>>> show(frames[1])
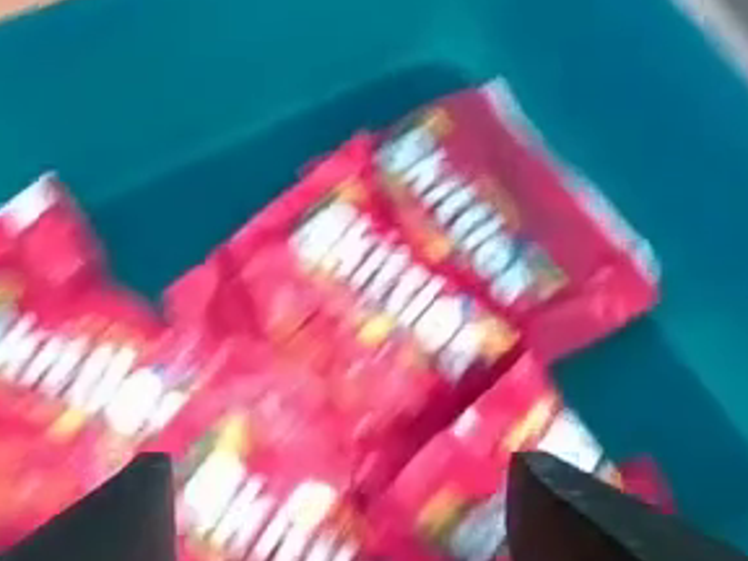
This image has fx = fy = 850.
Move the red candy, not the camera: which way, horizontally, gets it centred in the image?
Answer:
left
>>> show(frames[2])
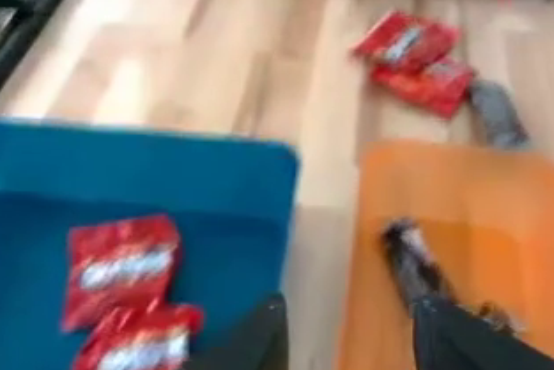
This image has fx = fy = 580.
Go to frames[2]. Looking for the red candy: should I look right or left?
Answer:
left
